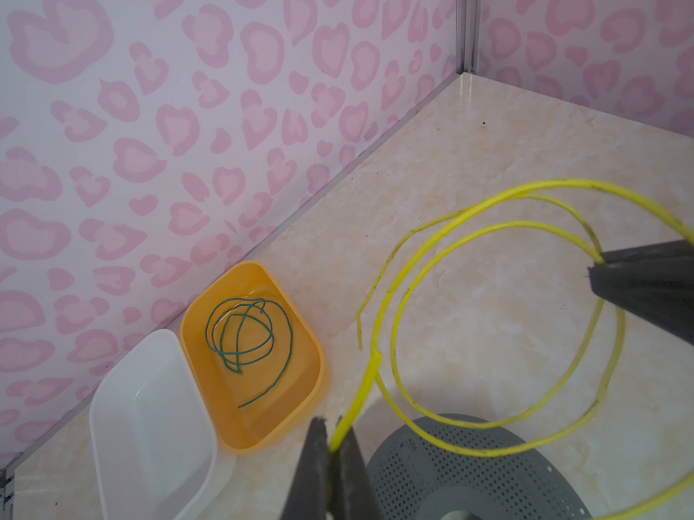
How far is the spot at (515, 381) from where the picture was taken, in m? approx. 0.366 m
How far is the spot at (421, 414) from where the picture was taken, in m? approx. 0.373 m
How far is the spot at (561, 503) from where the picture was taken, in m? approx. 0.258 m
